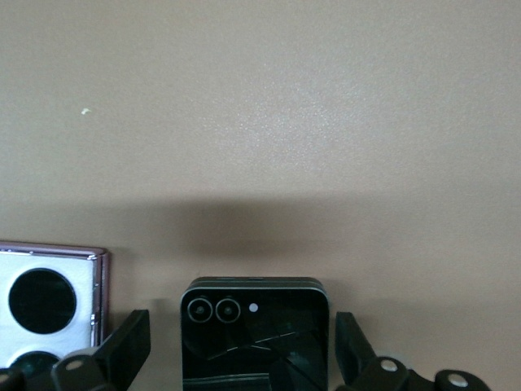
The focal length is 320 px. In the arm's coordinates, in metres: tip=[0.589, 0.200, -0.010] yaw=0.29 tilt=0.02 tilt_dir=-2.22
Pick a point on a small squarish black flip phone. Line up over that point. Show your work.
Small squarish black flip phone: at (255, 326)
Going straight down, the gripper lands at: (243, 318)
Gap right in the image ≈ 0.007 m
Gap up in the image ≈ 0.003 m
Image right, in the arm's axes = (cos(yaw), sin(yaw)) = (cos(0.29), sin(0.29)) = (0.958, 0.286)
Image up, in the arm's axes = (-sin(yaw), cos(yaw)) = (-0.286, 0.958)
Move = gap right · image right + gap up · image up = 0.007 · (0.958, 0.286) + 0.003 · (-0.286, 0.958) = (0.006, 0.005) m
New position = tip + move = (0.589, 0.200) + (0.006, 0.005) = (0.595, 0.205) m
Distance to move = √(0.006² + 0.005²) = 0.008 m
Lined up before moving (within 0.02 m)? 0.008 < 0.02, so yes
